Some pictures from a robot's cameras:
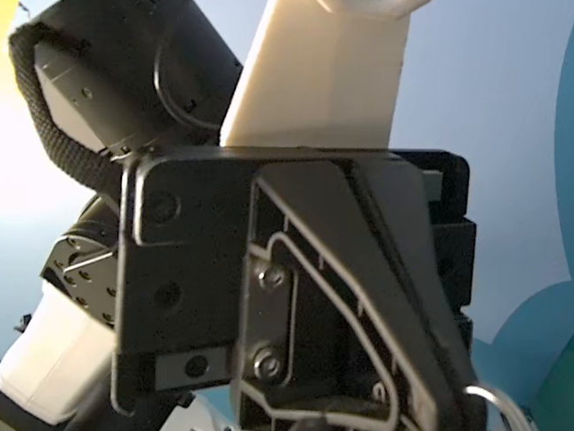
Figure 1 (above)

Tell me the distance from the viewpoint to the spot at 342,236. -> 14.2 cm.
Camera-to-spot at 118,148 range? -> 24.8 cm.
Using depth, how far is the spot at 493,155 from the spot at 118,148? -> 57.0 cm.
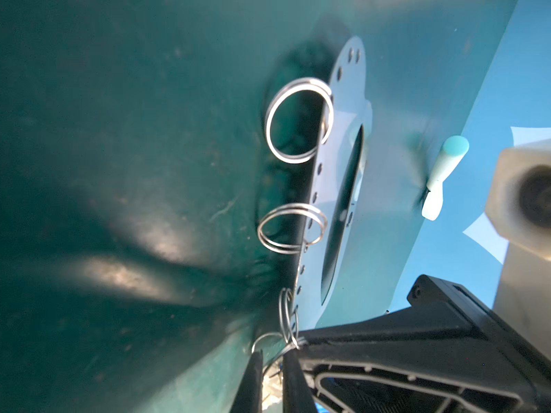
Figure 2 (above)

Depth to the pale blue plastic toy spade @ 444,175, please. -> 31.2 cm.
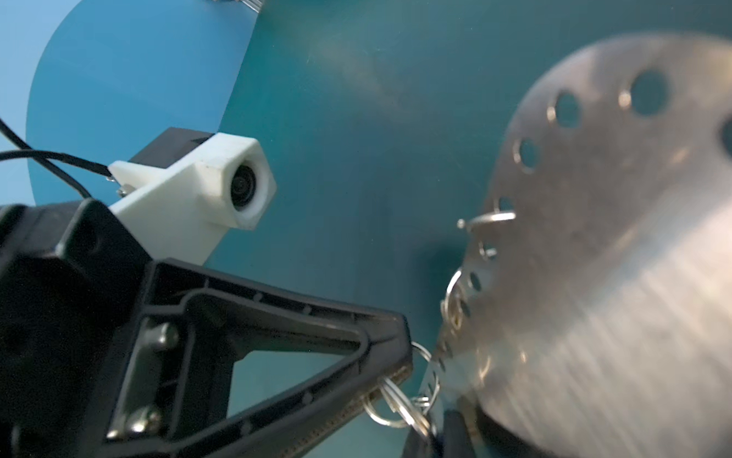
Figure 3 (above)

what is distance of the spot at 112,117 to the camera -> 57.5 cm.
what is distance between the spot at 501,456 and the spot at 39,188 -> 62.3 cm.
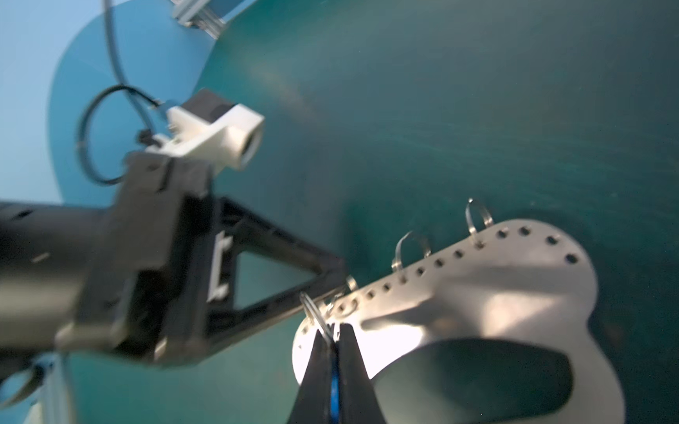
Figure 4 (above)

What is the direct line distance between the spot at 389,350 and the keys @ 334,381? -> 8.0 cm.
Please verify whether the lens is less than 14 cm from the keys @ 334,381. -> Yes.
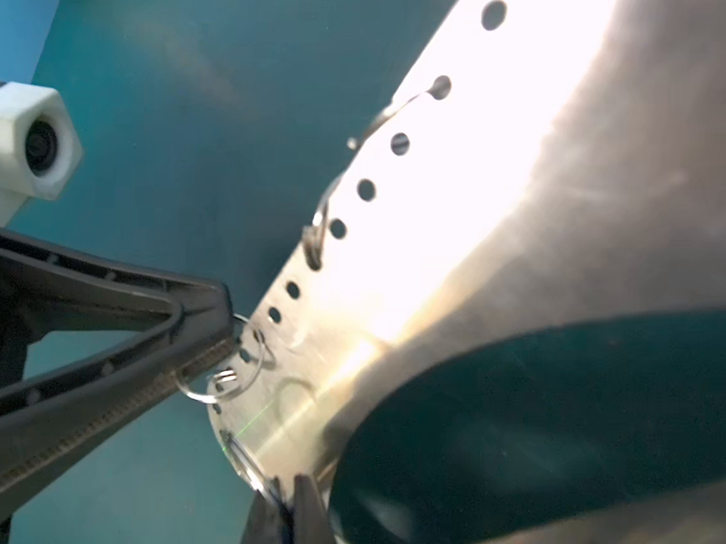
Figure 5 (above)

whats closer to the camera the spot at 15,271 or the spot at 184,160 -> The spot at 15,271.
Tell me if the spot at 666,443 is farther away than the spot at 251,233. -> No.
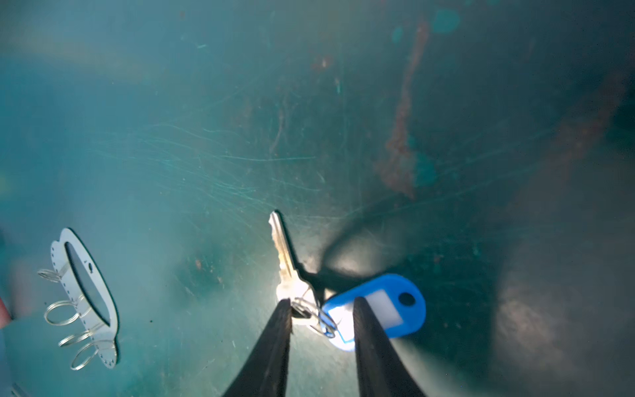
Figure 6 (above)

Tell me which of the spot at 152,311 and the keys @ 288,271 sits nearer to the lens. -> The keys @ 288,271.
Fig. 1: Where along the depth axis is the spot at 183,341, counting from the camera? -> 18.0 cm.
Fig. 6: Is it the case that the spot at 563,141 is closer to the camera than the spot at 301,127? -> Yes.
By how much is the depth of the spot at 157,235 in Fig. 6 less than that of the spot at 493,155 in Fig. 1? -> 56.0 cm.
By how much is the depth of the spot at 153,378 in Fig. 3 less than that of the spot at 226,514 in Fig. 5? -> 4.7 cm.
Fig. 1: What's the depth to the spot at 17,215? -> 83.1 cm.
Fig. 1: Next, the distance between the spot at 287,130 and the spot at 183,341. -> 5.8 cm.
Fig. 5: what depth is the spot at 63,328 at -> 11.2 cm.
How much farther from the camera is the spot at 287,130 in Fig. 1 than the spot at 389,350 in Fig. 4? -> 2.8 cm.
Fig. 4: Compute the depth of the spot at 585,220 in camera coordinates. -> 11.9 cm.
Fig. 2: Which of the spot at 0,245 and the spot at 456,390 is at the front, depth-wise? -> The spot at 0,245.
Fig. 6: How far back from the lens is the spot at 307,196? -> 10.2 cm.
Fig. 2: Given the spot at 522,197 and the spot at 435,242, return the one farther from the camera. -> The spot at 435,242.
